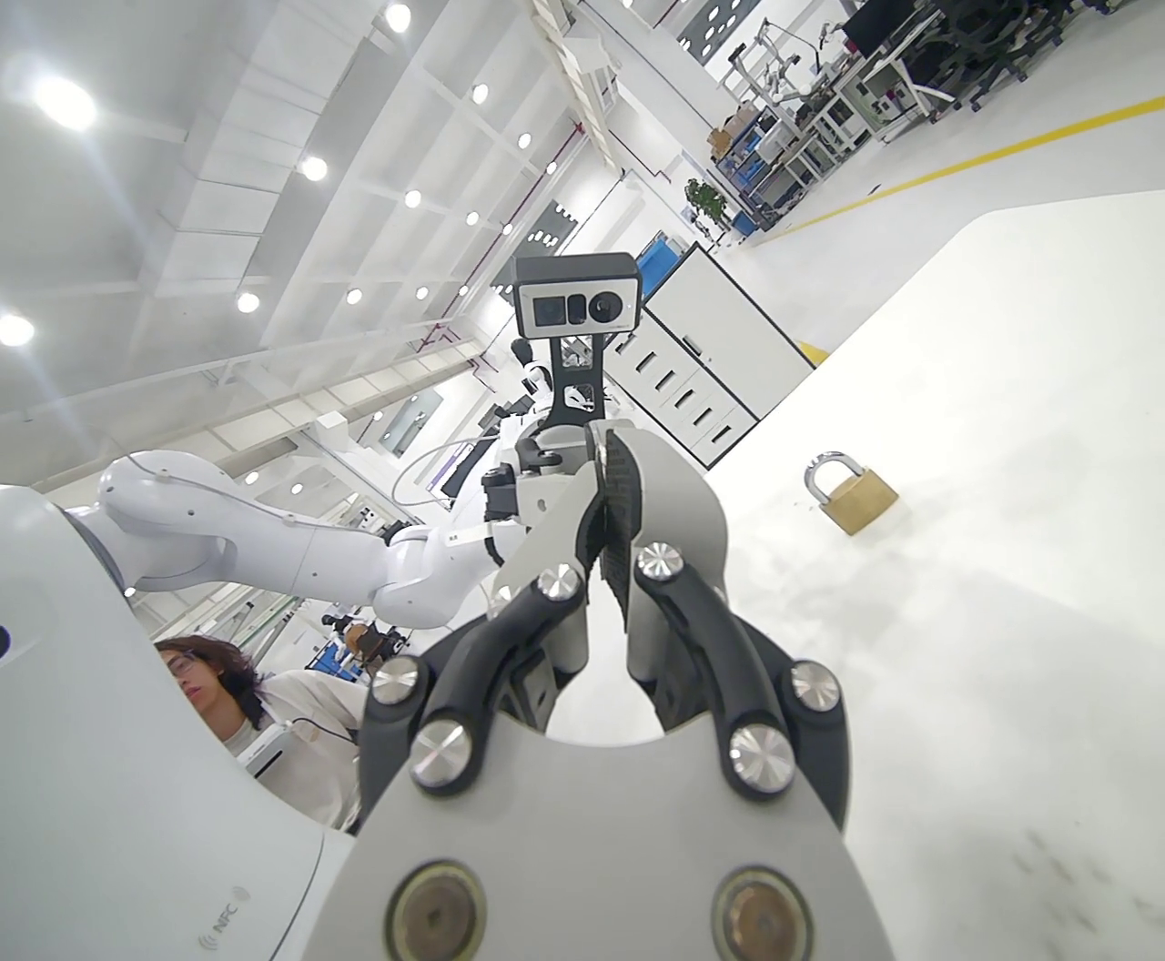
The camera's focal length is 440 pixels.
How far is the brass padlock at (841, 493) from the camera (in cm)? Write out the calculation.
Actual size ≈ 4.1 cm
Endpoints: (824, 511), (865, 469)
Apparent size = √((865 - 824)² + (511 - 469)²) = 59 px
Distance from the camera = focal length · actual size / apparent size = 440 · 4.1 / 59 = 30.6 cm
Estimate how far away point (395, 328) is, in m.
5.877
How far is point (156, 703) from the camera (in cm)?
29.0
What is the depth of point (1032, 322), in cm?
30.7
